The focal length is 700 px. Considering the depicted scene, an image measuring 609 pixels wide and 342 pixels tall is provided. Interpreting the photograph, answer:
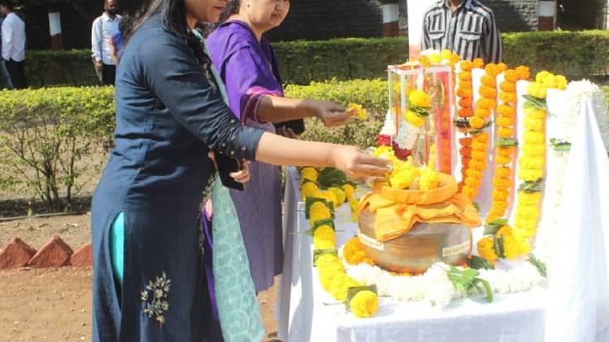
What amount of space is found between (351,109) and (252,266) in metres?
0.76

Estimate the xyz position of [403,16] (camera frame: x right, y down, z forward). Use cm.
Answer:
(255, -396, 1780)

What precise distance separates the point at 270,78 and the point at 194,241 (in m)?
0.80

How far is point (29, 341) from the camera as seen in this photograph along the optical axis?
3.70 m

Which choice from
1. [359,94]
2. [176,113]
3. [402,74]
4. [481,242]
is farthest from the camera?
[359,94]

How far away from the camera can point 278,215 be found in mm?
2985

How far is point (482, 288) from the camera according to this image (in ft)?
6.50

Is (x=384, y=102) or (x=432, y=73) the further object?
(x=384, y=102)

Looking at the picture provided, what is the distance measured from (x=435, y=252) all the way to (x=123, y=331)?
97cm

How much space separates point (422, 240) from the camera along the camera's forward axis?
6.71ft

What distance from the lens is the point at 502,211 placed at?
2.72m

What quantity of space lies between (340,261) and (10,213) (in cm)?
438

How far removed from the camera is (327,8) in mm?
17869

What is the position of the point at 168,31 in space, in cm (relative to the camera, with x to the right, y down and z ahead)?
(-38, -39, 193)

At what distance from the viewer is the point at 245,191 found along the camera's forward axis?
2783mm

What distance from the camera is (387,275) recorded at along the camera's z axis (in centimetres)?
206

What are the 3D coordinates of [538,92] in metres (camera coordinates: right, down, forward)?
(0.81, -0.27, 2.40)

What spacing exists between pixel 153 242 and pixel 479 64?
162 centimetres

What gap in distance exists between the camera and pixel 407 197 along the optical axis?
81.1 inches

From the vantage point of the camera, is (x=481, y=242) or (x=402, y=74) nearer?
(x=481, y=242)

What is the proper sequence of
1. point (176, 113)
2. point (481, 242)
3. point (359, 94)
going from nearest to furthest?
1. point (176, 113)
2. point (481, 242)
3. point (359, 94)

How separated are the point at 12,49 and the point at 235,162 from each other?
10.4 m
